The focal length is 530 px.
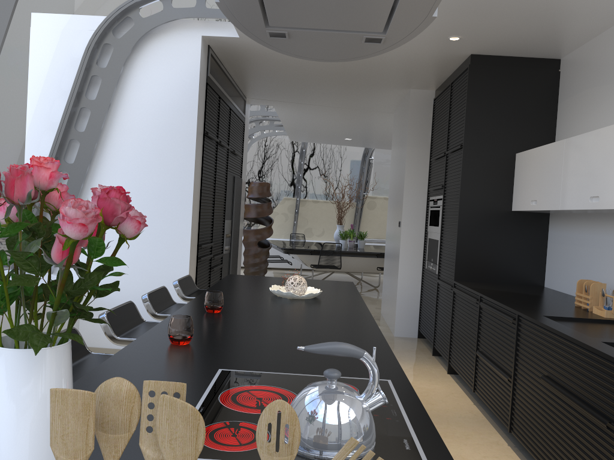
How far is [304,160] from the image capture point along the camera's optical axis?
1235 centimetres

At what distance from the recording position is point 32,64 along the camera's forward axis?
12.9 feet

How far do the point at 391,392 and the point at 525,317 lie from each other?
6.18 ft

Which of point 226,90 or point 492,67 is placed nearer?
point 492,67

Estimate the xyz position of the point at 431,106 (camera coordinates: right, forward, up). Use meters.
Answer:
(1.45, 6.18, 1.43)

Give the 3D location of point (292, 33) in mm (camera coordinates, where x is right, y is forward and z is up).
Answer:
(-46, 1648, 610)

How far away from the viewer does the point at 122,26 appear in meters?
4.73

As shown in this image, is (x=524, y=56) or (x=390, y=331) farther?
(x=390, y=331)

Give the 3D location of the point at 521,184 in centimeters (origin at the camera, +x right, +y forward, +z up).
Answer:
(186, 459, 40)

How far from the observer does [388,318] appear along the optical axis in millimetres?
6904

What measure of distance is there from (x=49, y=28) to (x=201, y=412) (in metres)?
3.68

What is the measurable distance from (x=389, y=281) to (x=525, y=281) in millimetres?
2384

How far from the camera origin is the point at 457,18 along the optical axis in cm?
395

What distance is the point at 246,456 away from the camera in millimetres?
1133

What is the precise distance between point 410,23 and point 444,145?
4200mm

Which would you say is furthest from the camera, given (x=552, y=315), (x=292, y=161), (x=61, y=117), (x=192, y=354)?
(x=292, y=161)

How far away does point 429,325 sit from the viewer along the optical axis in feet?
18.8

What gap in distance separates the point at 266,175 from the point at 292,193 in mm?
787

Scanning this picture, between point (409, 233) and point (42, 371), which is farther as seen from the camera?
point (409, 233)

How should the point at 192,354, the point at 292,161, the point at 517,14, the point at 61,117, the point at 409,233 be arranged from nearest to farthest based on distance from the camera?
the point at 192,354
the point at 517,14
the point at 61,117
the point at 409,233
the point at 292,161

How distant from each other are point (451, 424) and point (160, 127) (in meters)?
3.40

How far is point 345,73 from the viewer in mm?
5667

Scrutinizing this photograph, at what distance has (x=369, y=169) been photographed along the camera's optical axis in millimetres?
12814
